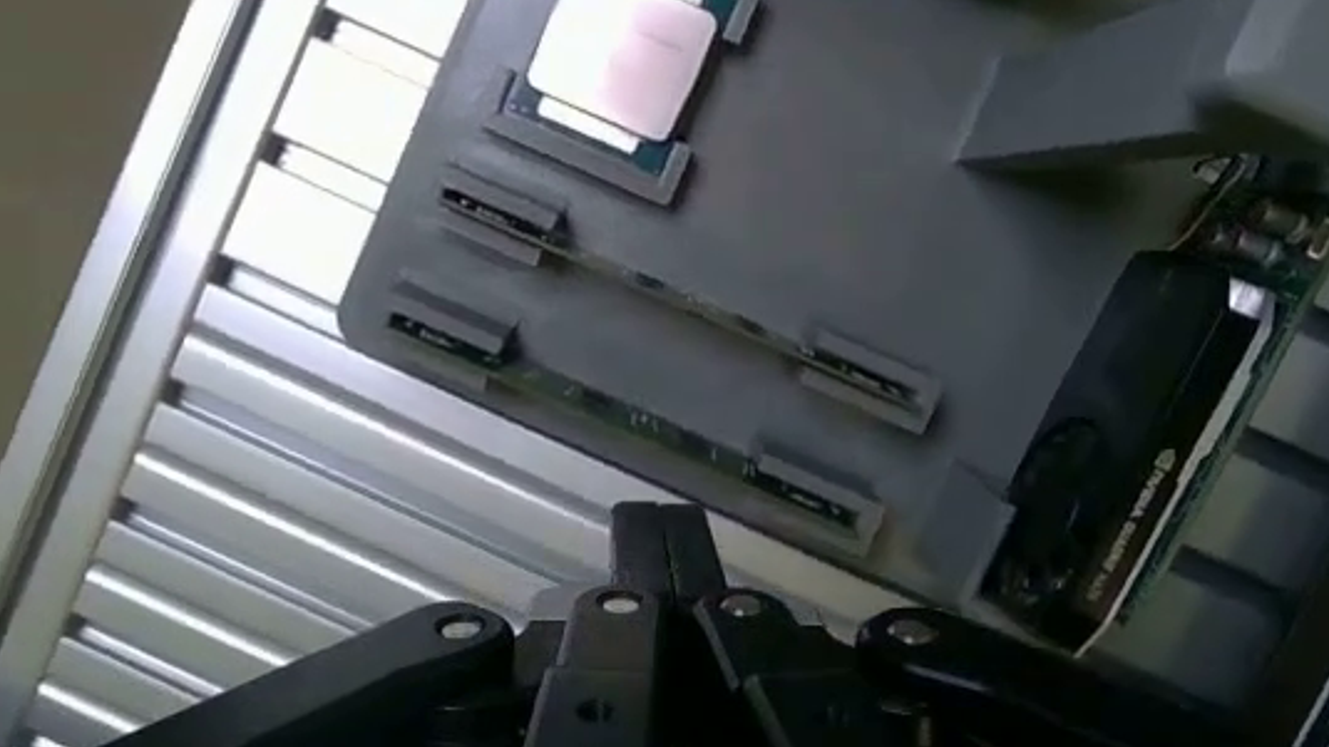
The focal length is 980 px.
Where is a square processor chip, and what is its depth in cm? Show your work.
Pixel: (624, 50)
Endpoints: (549, 17), (694, 83)
Size in the image = sqrt((694 - 549)**2 + (83 - 17)**2) = 159 px
Physical size ~ 4.3 cm
Depth = focal length * physical size / size in the image = 980 * 4.3 / 159 = 26.5 cm
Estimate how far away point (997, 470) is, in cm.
27.6
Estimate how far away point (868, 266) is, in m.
0.276
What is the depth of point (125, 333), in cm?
29.4
